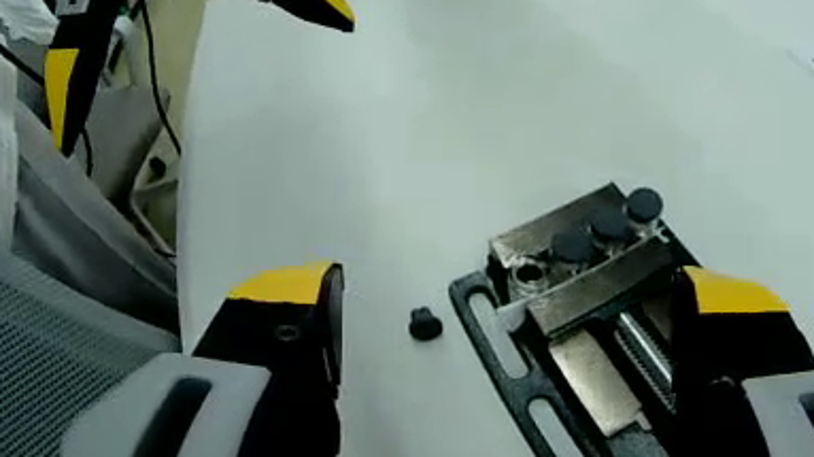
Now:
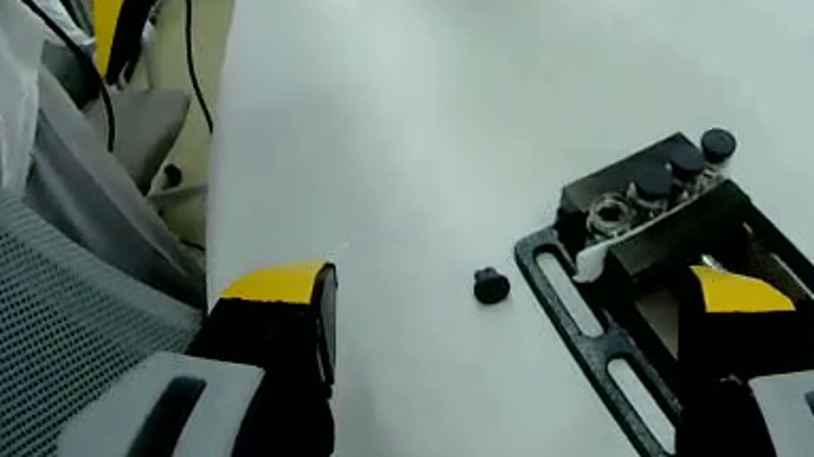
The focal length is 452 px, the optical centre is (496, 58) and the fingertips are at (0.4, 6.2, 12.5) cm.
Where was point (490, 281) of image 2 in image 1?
[424, 322]
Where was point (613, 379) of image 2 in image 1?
[532, 419]
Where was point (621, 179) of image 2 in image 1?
[545, 236]
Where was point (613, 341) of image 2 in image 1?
[534, 383]
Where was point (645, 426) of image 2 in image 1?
out of view
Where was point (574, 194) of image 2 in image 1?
[500, 248]
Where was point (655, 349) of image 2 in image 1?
[569, 394]
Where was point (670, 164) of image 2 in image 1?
[591, 229]
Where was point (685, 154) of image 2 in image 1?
[609, 216]
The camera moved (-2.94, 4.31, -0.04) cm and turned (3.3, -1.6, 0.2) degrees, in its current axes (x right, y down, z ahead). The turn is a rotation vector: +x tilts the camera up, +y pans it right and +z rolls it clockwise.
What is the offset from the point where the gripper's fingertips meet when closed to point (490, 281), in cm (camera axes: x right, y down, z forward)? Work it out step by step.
In image 1: (424, 322)
Lens distortion: too large to triangulate
Depth by eye ≈ 20.5 cm
Right of the camera ≈ -0.3 cm
Down from the camera ≈ 11.1 cm
Offset = (right, down, depth) − fingertips = (-0.3, 11.1, 20.5) − (0.4, 6.2, 12.5) = (-0.7, 4.9, 8.0) cm
If I closed now, would that point be between the fingertips? no
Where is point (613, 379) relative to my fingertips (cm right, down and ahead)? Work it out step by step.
In image 1: (532, 419)
Lens distortion: too large to triangulate
Depth by eye ≈ 16.3 cm
Right of the camera ≈ 5.3 cm
Down from the camera ≈ 14.6 cm
Offset = (right, down, depth) − fingertips = (5.3, 14.6, 16.3) − (0.4, 6.2, 12.5) = (4.9, 8.4, 3.8) cm
If I closed now, would that point be between the fingertips? no
